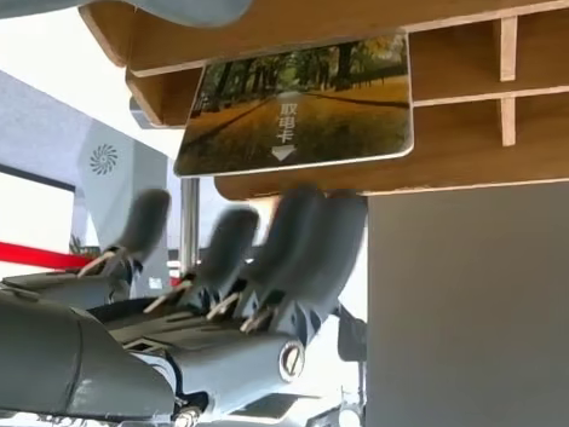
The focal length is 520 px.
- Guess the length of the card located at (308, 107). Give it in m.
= 0.053
